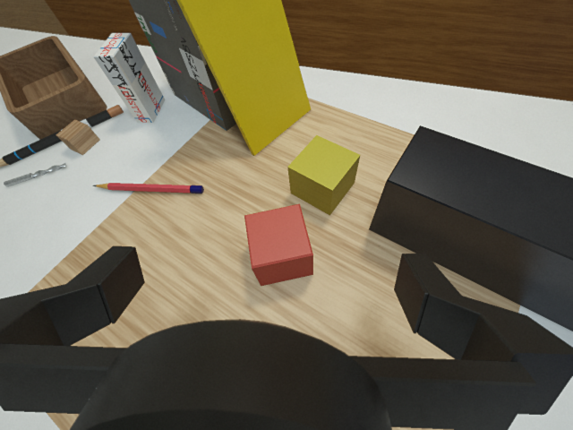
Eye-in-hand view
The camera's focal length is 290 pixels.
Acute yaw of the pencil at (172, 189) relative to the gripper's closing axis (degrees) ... 4
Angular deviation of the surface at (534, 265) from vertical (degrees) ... 0
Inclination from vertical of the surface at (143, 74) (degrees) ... 0
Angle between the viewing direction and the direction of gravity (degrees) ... 31
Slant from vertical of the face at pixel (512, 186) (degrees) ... 90
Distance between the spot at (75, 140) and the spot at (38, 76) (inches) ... 7
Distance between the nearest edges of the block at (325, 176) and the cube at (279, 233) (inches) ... 1
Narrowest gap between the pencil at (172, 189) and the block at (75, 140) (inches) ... 2
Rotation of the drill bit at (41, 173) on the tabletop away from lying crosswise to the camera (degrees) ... 22
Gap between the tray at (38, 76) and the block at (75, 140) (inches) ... 1
